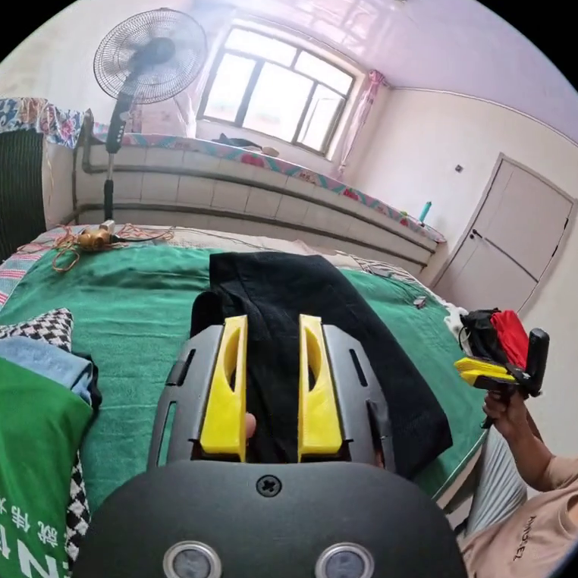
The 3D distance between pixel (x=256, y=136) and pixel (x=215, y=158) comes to 232.2 centimeters.
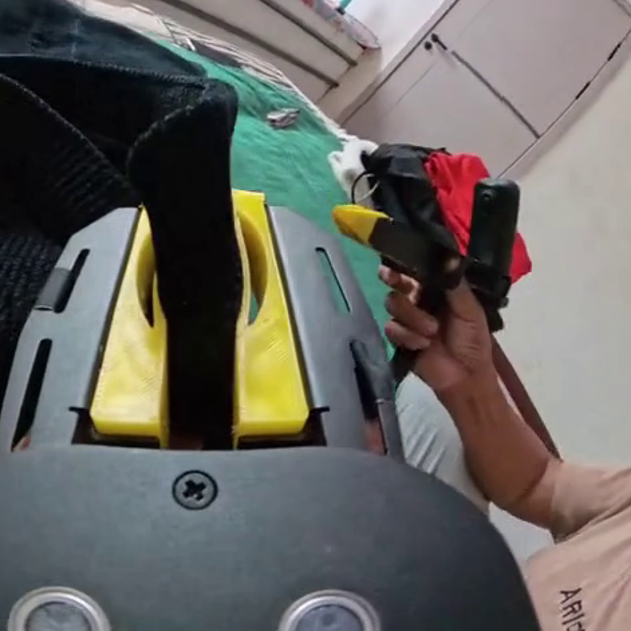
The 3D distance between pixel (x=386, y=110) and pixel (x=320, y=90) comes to 49.3 centimeters.
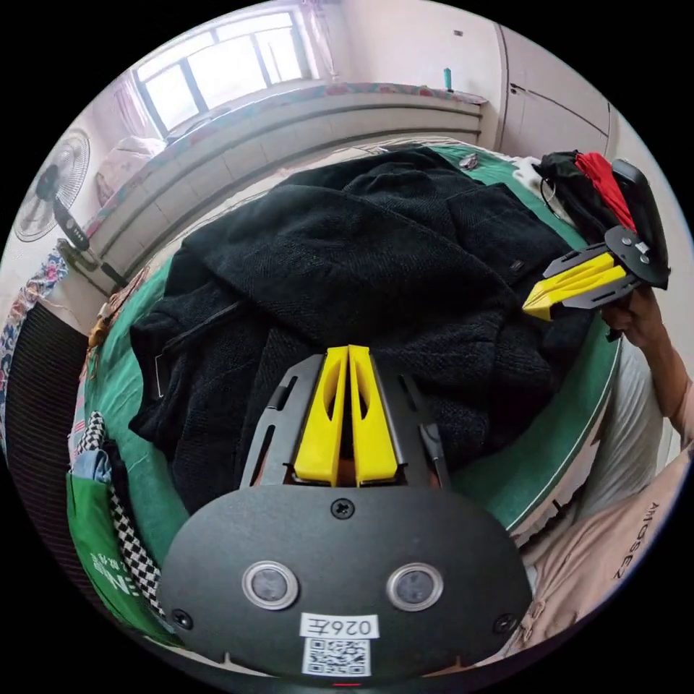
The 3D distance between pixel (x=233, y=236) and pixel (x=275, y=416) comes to 34.2 centimeters.
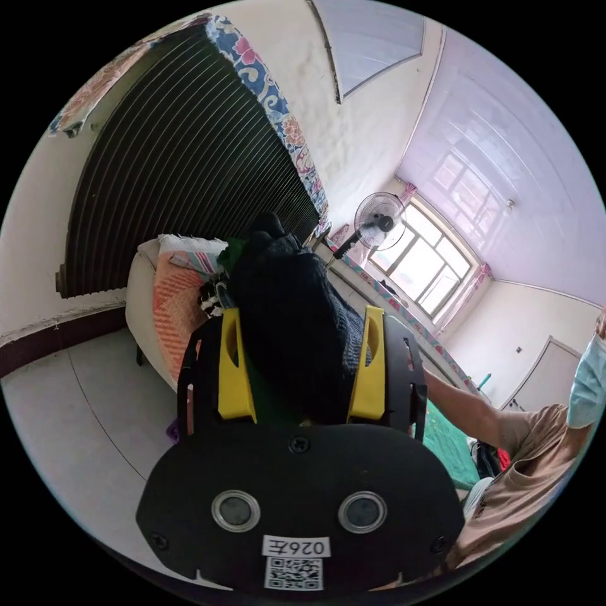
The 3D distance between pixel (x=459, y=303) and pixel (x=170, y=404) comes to 476.9 centimeters.
